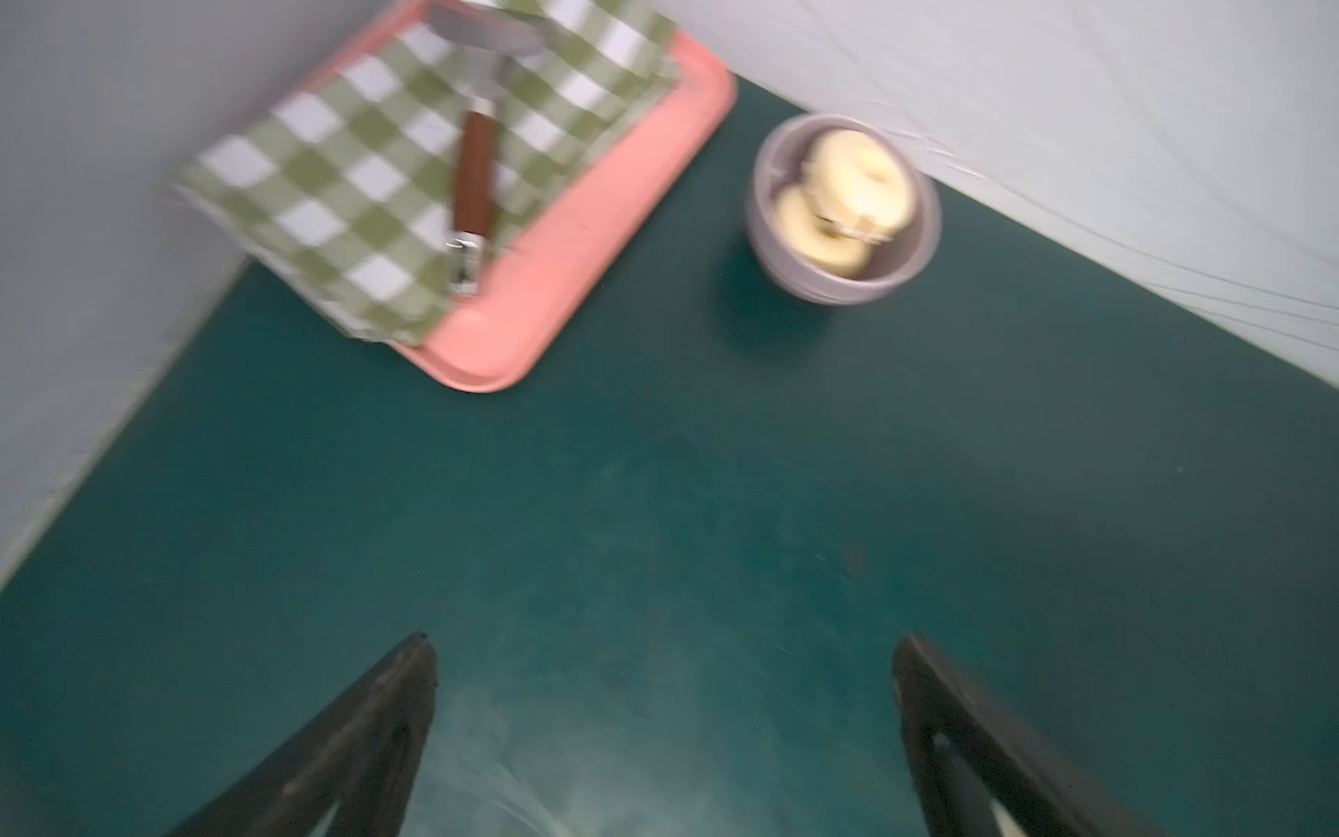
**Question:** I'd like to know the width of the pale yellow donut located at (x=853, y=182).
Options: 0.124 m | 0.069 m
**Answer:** 0.069 m

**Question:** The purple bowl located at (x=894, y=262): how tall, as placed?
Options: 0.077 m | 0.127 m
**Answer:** 0.077 m

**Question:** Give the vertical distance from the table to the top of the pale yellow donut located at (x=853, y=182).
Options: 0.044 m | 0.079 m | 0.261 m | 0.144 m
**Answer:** 0.079 m

